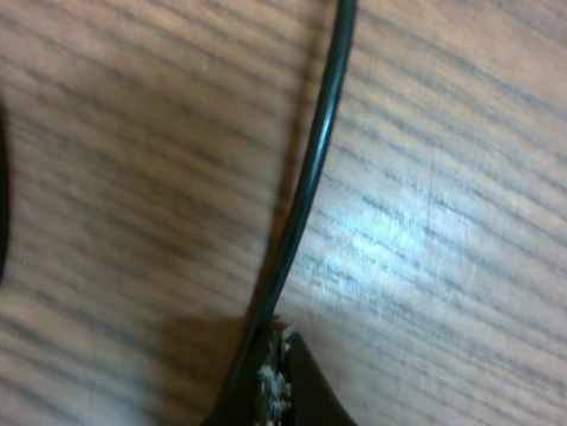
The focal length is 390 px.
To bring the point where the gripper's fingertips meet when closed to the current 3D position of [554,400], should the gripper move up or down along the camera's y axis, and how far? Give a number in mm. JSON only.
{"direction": "down", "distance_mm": 18}

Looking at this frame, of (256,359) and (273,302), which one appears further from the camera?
(273,302)

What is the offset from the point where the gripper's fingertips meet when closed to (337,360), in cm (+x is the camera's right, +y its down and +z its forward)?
(1.4, 0.4, 0.5)

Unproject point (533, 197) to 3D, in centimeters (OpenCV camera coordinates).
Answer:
(6.8, -0.4, 10.3)

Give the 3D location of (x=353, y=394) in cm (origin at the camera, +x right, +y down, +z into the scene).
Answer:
(1.8, 4.8, 10.0)

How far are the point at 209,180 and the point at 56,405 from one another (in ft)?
0.222

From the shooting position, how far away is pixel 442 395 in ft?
0.334

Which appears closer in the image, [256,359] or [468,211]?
[256,359]

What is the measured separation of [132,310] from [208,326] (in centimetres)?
1.9

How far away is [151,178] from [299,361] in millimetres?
56

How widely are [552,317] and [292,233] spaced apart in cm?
7.6

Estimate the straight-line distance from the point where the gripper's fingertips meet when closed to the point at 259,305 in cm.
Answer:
1.2

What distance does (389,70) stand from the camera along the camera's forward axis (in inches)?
3.96

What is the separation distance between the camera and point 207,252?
0.097 metres

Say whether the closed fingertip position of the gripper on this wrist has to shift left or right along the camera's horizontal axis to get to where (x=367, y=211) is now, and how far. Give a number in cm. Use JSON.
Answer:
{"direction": "right", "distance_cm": 2.2}

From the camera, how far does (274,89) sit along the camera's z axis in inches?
3.87

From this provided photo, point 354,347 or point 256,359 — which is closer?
point 256,359

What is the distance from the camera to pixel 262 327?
97 millimetres

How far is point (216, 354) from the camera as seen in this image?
97 mm

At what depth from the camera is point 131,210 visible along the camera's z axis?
0.096 m

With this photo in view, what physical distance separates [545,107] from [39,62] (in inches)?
5.21

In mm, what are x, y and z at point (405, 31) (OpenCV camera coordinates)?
(32, -48, 101)

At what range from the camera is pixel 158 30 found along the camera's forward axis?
9.6 cm

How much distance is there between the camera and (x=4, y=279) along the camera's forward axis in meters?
0.094

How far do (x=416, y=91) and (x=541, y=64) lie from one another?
36 millimetres
